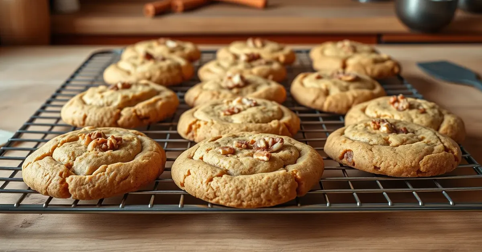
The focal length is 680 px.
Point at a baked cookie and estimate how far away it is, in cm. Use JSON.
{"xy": [248, 169], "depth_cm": 38.2}
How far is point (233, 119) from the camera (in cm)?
46.3
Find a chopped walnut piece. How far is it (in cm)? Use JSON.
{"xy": [105, 144], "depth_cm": 40.5}
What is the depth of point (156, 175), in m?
0.40
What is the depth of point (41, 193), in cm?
38.0
